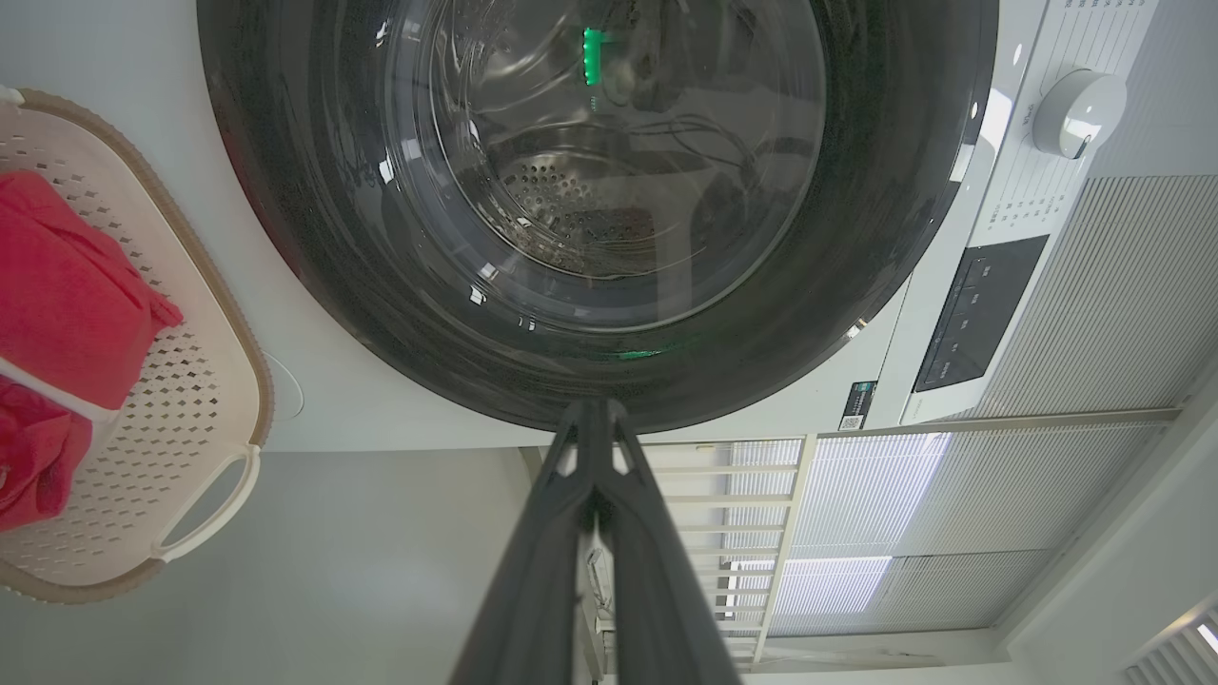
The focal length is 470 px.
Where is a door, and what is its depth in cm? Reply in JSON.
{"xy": [284, 219], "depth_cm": 31.9}
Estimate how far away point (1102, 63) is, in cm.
30.1
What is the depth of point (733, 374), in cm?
39.4
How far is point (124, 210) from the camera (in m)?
0.325
